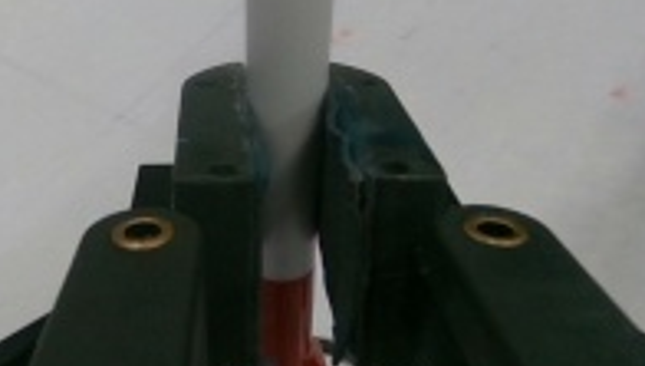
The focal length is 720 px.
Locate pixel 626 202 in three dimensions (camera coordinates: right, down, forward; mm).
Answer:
(75, 5, 187)

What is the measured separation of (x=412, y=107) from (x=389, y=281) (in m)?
0.13

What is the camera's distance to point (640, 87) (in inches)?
8.58

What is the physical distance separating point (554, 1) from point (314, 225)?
0.18 meters

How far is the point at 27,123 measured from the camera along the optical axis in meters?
0.18

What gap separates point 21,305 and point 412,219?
107 millimetres

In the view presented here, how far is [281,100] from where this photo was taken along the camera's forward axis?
0.267 ft

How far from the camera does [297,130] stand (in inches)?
3.32

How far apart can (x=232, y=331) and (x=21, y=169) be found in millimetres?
117

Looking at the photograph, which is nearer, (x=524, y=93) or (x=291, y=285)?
(x=291, y=285)

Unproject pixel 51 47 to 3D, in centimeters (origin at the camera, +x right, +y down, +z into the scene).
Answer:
(-8.1, -4.0, 20.5)

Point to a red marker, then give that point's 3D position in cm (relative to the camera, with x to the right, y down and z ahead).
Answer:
(297, 24), at (-0.3, -1.7, 7.6)

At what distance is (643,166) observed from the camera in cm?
19.6

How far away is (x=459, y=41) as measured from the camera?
225 millimetres

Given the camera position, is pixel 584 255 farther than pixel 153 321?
Yes

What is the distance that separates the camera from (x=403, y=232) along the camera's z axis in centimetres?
7.5

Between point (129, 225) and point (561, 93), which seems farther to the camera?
point (561, 93)

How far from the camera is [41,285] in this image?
0.499 ft
